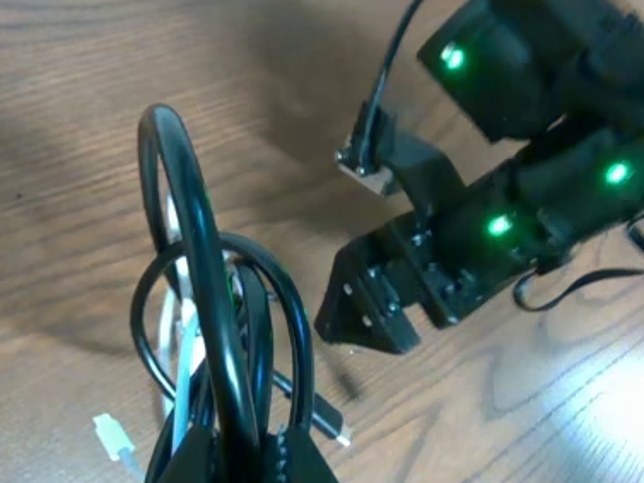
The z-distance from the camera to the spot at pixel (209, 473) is 7 cm.
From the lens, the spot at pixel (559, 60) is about 24 cm away.
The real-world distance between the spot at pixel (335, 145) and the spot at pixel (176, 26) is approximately 16 cm.
